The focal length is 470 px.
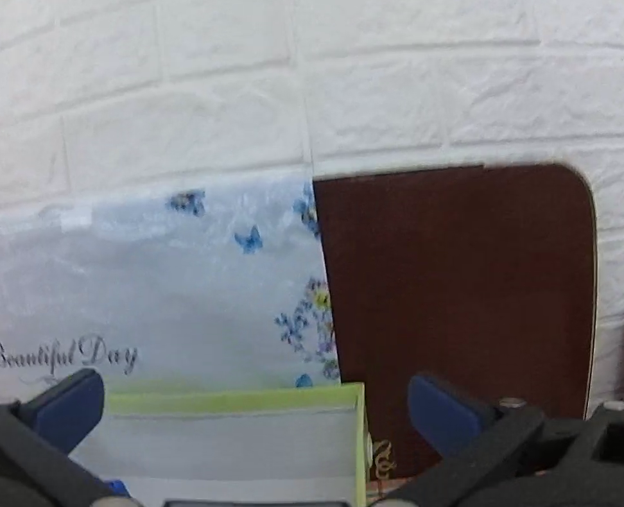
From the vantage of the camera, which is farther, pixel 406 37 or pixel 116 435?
pixel 116 435

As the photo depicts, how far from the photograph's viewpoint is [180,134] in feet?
1.147

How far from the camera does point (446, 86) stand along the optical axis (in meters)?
0.333

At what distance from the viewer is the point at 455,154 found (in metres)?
0.341

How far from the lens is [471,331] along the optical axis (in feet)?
1.107

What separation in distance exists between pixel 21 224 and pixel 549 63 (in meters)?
0.452

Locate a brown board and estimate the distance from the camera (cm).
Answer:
(458, 309), 33.5 cm

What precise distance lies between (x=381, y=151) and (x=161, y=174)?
169 millimetres

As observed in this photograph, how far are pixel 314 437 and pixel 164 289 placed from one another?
16.1 cm

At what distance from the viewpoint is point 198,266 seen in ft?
1.119

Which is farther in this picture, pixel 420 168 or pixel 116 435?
pixel 116 435

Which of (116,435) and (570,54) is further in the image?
(116,435)

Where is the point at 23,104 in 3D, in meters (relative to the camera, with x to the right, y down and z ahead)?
(-0.250, -0.134, 0.350)

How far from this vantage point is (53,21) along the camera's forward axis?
1.100 ft

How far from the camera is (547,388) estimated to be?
1.115 ft

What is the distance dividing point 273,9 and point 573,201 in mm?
267

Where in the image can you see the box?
[246, 399]

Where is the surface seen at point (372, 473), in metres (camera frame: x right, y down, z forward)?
(0.054, 0.180, 0.363)

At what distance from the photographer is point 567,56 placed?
321mm
